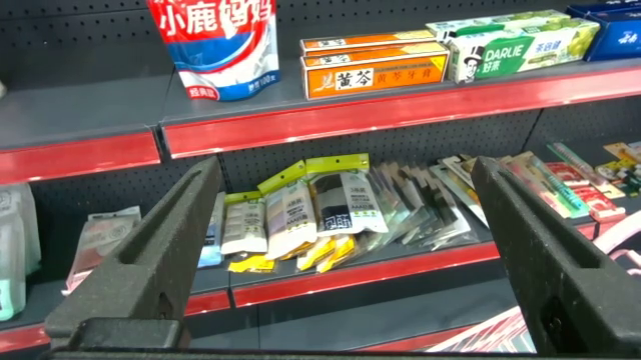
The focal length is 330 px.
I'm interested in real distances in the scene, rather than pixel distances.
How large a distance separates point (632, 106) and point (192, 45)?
4.143ft

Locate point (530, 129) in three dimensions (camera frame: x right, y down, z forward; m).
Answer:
(0.642, -0.145, 0.980)

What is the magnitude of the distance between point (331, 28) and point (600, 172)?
91.0 centimetres

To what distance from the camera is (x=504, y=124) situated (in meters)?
0.941

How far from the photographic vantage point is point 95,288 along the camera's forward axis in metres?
0.072

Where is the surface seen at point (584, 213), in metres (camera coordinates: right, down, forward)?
(0.674, 0.088, 0.821)

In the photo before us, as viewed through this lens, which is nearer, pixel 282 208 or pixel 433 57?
pixel 433 57

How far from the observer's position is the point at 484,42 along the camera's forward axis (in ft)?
1.385

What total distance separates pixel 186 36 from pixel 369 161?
599 millimetres

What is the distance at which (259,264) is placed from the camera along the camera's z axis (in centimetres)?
73.6

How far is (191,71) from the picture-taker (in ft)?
1.378

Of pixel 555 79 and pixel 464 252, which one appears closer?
pixel 555 79

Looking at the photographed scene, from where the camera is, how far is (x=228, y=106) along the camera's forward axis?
0.425 metres

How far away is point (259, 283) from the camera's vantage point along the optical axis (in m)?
0.711

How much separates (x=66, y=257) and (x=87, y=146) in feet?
1.623

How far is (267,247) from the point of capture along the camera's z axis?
73.6cm

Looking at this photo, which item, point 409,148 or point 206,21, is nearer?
point 206,21

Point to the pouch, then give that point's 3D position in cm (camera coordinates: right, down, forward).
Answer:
(215,45), at (-11.6, -15.8, 39.8)
